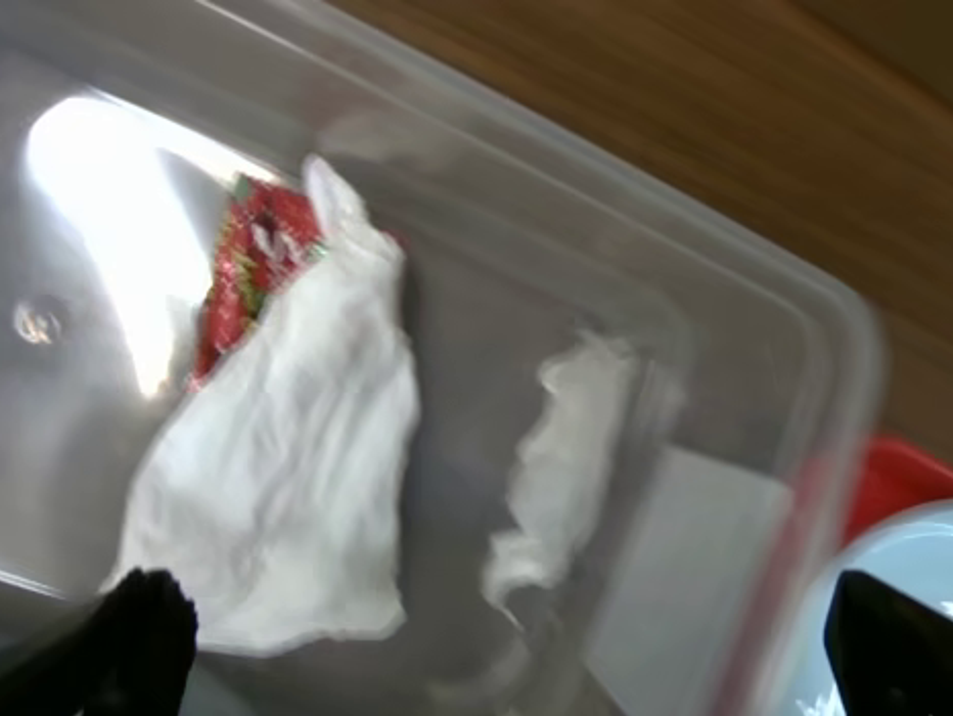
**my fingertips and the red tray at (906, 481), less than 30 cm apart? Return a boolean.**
true

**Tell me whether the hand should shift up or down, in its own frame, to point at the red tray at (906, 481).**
down

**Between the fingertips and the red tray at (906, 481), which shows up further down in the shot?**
the fingertips

